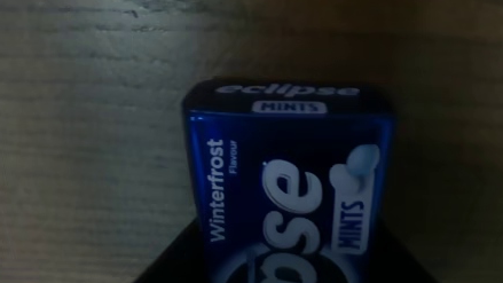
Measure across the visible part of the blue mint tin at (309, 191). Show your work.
Actual size ~ 3.3 cm
Opposite edges: (194, 191), (380, 191)
Size in pixels = 380 - 194 = 186 px
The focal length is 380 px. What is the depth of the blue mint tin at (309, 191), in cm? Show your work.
Distance from the camera = focal length * actual size / size in pixels = 380 * 3.3 / 186 = 6.7 cm
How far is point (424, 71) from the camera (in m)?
0.084
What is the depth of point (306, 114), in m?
0.064
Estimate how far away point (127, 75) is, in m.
0.082
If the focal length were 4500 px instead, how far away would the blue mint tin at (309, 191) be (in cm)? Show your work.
Distance from the camera = focal length * actual size / size in pixels = 4500 * 3.3 / 186 = 79.8 cm
